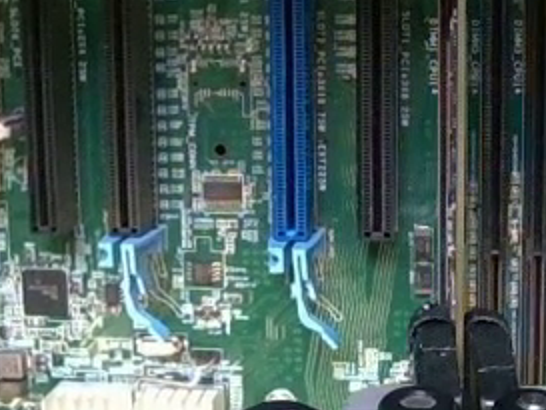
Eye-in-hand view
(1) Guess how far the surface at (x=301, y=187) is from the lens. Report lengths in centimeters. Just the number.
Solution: 19.3
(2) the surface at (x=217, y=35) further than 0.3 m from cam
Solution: no
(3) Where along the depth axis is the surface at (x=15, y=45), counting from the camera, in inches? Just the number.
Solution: 8.1
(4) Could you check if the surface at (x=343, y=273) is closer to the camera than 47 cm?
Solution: yes
